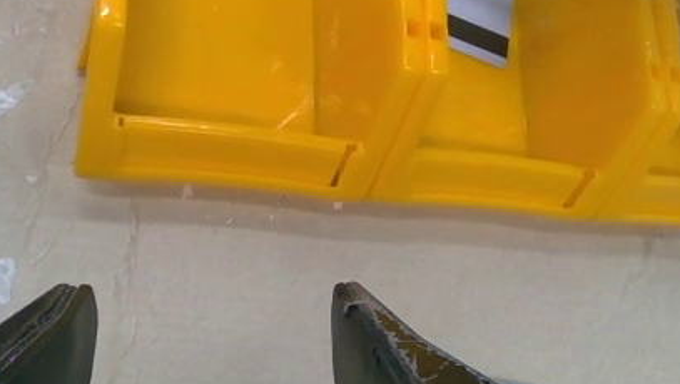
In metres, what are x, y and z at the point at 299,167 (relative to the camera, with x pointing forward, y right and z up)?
(0.286, -0.017, 0.010)

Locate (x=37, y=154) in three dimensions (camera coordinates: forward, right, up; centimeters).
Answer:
(27.6, -12.2, 1.5)

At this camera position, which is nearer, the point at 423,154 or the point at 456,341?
the point at 423,154

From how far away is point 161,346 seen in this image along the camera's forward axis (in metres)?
0.283

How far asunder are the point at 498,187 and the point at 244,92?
12.0cm

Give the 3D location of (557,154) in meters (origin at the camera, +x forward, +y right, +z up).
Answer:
(0.368, 0.105, 0.019)

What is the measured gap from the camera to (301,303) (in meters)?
0.315

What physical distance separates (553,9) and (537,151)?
0.073m

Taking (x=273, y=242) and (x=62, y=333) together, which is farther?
(x=273, y=242)

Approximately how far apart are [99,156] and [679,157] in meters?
0.335

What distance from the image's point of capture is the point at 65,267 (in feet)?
0.893

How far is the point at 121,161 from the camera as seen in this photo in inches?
10.16

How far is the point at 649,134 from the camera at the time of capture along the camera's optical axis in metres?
0.330

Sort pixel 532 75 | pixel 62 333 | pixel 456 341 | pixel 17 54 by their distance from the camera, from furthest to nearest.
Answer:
pixel 532 75 → pixel 456 341 → pixel 17 54 → pixel 62 333

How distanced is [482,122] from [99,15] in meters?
0.213

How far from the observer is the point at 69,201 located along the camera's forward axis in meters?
0.278

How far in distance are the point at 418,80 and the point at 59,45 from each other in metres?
0.148

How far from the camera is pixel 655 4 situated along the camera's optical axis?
1.104ft

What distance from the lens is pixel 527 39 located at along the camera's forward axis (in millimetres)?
394

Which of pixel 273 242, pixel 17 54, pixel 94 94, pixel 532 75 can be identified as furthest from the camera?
pixel 532 75

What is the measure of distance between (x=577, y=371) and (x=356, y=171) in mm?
167

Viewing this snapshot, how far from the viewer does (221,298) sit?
29.9 centimetres

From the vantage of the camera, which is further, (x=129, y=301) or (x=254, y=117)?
(x=254, y=117)
